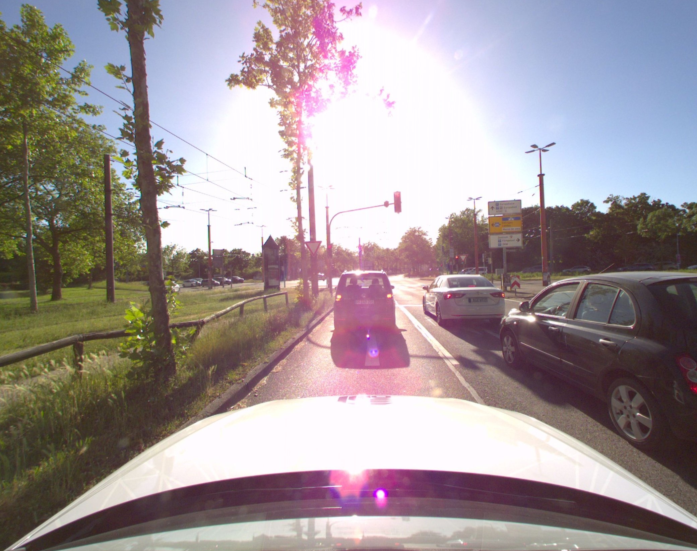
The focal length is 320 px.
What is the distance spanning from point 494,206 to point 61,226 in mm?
34911

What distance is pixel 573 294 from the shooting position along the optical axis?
3.76 m

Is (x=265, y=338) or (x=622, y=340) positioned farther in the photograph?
(x=265, y=338)

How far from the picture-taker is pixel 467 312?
852cm

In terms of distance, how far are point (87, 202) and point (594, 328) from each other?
108ft

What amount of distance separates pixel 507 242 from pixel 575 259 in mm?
52512

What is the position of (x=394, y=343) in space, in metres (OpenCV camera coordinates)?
(1.03, 1.45, 7.09)

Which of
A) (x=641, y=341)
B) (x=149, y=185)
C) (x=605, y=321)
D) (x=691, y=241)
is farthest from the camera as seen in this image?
(x=691, y=241)

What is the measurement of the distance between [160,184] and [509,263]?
75.9m

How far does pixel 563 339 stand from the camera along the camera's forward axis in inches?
148

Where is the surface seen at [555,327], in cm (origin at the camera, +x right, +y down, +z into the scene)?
(252, 63, 387)

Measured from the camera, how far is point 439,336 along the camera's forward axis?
761 cm

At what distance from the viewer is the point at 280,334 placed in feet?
24.6

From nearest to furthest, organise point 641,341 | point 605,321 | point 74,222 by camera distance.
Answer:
1. point 641,341
2. point 605,321
3. point 74,222

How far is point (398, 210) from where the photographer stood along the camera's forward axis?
17427 mm

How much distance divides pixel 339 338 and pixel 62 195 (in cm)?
2760

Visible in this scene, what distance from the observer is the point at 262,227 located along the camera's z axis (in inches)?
2914

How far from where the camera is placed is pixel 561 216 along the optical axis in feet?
196

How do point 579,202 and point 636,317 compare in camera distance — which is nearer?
point 636,317

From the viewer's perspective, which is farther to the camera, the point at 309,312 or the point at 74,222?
the point at 74,222

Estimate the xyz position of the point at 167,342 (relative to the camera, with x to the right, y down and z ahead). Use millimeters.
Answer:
(-2307, 849, 4256)

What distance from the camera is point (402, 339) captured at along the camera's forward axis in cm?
749

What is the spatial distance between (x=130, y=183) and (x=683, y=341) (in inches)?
241
